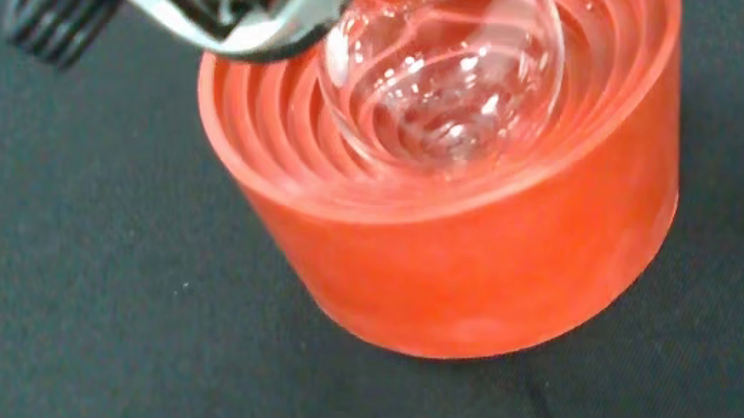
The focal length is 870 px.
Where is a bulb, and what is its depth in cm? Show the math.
Position in the image: (440, 69)
Edge pixels: (319, 76), (561, 76)
Size in pixels = 561 - 319 = 242 px
Actual size: about 4.8 cm
Depth = focal length * actual size / size in pixels = 870 * 4.8 / 242 = 17.3 cm
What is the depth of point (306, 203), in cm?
15.5
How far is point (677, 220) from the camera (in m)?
0.196
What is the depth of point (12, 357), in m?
0.216
